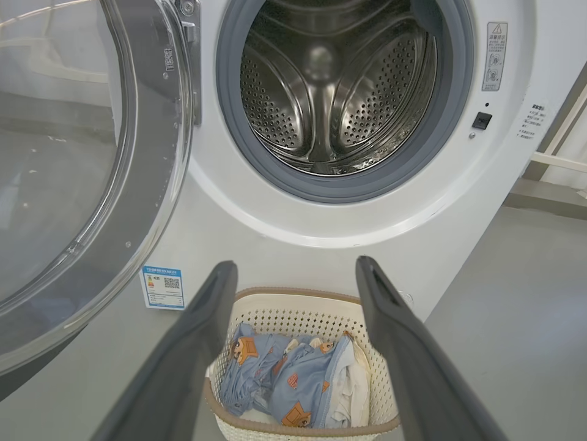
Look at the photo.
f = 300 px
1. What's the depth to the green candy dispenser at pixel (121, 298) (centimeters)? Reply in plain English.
I can't tell, because I don't see any green candy dispenser.
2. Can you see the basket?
Yes
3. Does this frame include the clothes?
Yes
